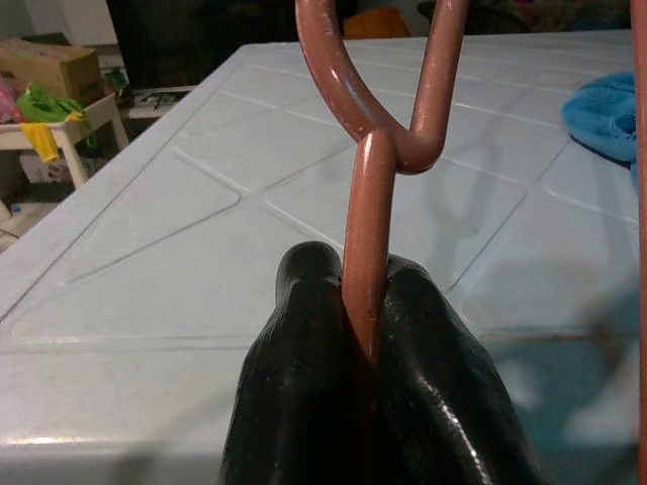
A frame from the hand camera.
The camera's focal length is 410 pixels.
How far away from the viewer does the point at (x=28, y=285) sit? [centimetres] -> 16.7 cm
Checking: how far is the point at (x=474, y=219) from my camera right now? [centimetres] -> 19.3 cm
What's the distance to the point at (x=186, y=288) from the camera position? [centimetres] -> 16.3 cm
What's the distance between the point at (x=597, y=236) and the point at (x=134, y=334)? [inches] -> 7.6 in
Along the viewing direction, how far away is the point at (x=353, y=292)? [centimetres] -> 7.5 cm
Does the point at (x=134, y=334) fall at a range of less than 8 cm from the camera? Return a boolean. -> False
